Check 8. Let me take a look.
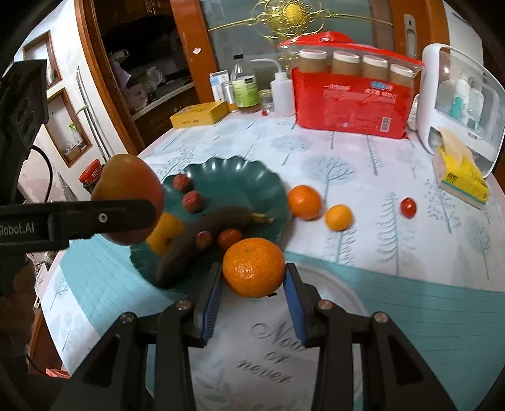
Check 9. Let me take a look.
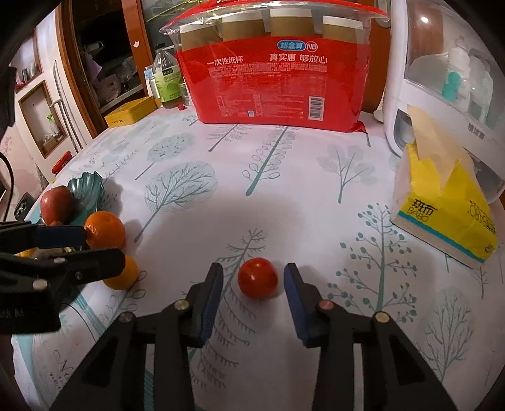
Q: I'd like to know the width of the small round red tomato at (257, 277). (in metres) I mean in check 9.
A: Something like 0.027 metres.
